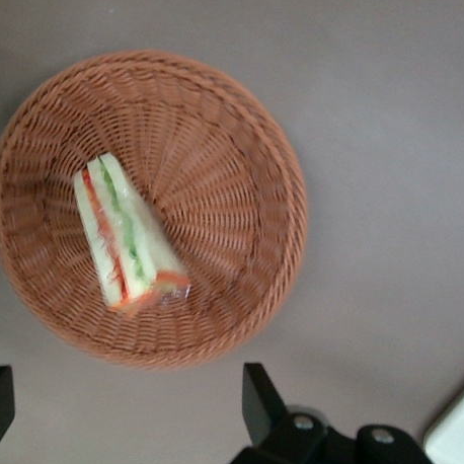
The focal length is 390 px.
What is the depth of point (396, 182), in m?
0.37
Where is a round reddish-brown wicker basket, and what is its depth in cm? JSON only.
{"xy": [259, 192], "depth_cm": 37.1}
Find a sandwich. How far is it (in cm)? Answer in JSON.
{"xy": [126, 239], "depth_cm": 31.3}
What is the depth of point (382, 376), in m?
0.43
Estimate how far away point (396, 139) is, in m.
0.36
